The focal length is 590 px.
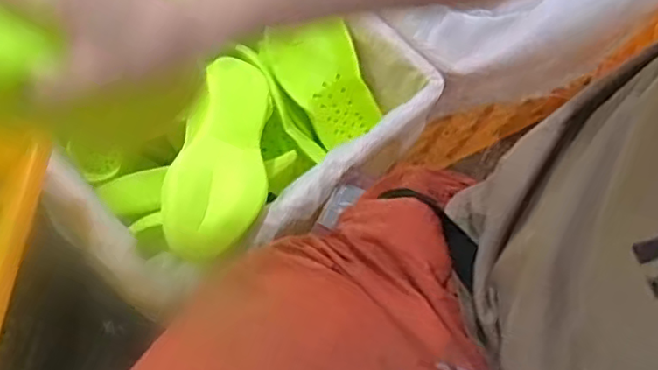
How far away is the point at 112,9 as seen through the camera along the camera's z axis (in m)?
0.349

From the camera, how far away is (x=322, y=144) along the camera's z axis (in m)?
0.892

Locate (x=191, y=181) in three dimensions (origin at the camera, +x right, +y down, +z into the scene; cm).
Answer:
(-15.7, -0.4, 66.1)

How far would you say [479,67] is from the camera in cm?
81.4

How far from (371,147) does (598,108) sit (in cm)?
36.5

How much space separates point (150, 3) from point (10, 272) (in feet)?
1.117

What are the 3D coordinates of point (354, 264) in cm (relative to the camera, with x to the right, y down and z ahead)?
(1.8, 6.4, 47.9)

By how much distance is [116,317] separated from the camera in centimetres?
97.9

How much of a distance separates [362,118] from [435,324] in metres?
0.515

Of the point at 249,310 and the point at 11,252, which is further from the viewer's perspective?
the point at 11,252

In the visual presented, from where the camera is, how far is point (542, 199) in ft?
1.330

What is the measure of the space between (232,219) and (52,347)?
477mm

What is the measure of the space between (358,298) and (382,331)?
0.031m

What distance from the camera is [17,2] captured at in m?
0.846

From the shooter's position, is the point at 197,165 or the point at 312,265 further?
the point at 197,165

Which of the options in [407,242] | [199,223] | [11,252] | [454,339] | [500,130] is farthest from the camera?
[500,130]

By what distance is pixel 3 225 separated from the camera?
1.830 ft

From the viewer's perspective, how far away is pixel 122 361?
0.972m

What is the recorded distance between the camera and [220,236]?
2.165 feet

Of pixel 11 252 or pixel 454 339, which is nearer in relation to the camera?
pixel 454 339

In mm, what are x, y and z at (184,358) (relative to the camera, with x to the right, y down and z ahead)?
(-115, 138, 452)

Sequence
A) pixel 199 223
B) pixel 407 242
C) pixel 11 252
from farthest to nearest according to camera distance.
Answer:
pixel 199 223 > pixel 11 252 > pixel 407 242
